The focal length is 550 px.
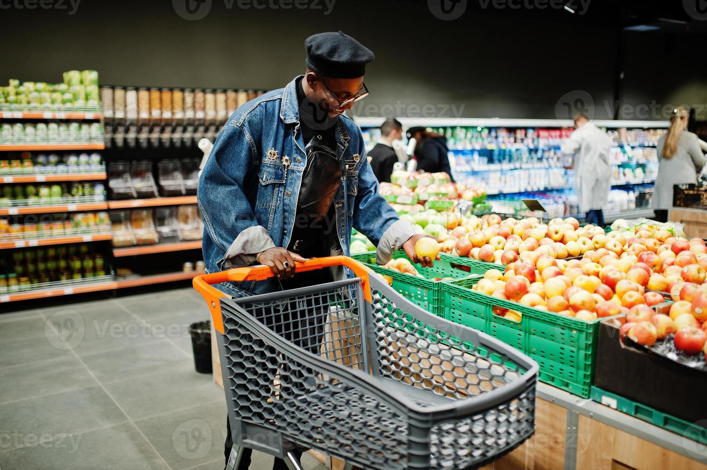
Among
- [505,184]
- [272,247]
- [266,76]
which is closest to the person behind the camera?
[272,247]

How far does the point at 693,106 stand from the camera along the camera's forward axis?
12.8 meters

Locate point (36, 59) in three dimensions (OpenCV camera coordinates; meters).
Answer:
(-3.33, -1.85, 5.78)

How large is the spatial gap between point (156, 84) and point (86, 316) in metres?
2.82

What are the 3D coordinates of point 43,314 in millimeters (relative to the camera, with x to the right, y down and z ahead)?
(-3015, 777, 5340)

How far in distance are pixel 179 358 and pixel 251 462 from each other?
1594 mm

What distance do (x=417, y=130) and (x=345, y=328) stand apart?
5.90m

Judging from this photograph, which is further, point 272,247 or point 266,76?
point 266,76

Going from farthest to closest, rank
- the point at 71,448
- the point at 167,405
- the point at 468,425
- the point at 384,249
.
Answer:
the point at 167,405 → the point at 71,448 → the point at 384,249 → the point at 468,425

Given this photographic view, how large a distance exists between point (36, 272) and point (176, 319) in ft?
5.79

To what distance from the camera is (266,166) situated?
183cm

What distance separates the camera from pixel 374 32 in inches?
320

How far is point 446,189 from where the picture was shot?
14.5 ft

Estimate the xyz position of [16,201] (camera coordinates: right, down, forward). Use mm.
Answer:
(-3341, -330, 5438)

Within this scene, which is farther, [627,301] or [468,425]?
[627,301]

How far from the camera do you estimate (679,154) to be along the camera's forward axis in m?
7.45

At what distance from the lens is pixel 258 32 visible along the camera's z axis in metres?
7.06

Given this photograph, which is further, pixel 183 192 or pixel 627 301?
pixel 183 192

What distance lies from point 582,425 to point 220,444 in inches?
77.4

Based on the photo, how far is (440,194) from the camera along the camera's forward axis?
4375 mm

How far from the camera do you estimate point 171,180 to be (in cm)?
625

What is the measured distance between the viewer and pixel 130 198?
6020 millimetres

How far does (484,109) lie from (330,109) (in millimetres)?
8296
